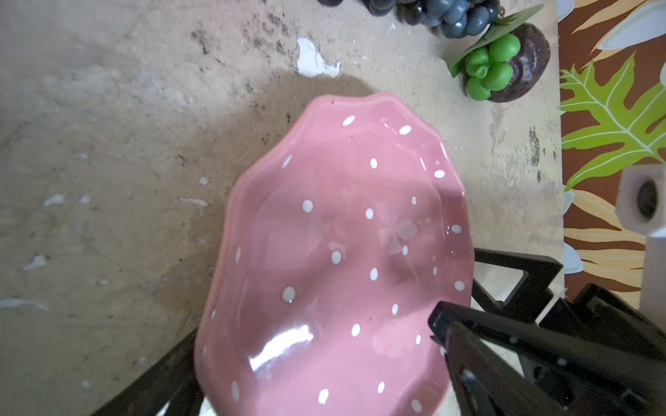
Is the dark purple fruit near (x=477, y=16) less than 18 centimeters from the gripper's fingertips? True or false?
false
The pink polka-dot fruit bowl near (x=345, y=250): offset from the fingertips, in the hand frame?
right 0.8 centimeters / up 0.8 centimeters / forward 4.3 centimeters
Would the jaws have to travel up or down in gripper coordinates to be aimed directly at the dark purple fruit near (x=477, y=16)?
up
